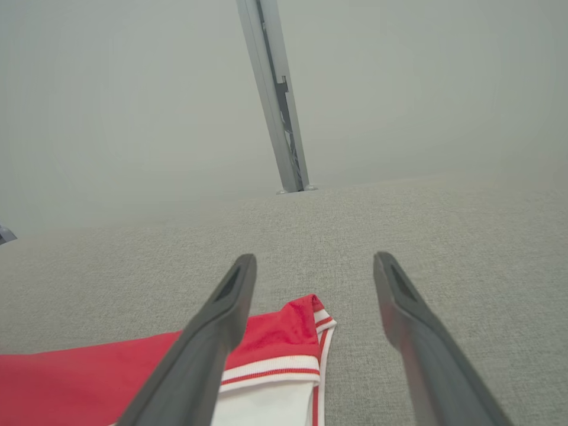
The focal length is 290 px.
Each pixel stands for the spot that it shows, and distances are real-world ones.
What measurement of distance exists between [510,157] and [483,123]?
0.111 m

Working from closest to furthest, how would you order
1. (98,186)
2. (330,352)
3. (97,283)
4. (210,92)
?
(330,352) → (97,283) → (210,92) → (98,186)

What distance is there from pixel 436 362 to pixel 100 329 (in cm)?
29.8

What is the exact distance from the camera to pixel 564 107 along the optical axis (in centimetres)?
56.1

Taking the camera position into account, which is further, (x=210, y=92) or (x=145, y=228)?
(x=210, y=92)

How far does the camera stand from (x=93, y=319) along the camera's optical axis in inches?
11.08

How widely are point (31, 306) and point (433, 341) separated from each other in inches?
16.14

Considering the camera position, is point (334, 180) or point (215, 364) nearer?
point (215, 364)

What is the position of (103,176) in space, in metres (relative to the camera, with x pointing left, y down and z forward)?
(0.478, -0.094, 0.827)

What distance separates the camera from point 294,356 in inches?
7.17

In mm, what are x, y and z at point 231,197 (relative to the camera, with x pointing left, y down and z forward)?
(137, -40, 796)

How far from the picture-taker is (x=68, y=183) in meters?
0.855

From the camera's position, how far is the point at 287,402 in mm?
164

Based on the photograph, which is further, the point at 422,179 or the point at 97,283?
the point at 422,179

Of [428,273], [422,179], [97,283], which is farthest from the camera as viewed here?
[422,179]

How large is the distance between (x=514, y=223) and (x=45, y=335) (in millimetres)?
467

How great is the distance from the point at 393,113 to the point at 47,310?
2.172 ft

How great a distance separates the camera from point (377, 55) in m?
0.585

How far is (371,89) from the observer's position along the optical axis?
2.023 feet

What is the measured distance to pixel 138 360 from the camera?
21.4 cm

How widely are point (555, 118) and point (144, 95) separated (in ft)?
2.932

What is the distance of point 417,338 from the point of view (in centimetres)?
6.7

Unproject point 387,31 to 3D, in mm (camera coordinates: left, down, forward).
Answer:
(-197, -344, 561)
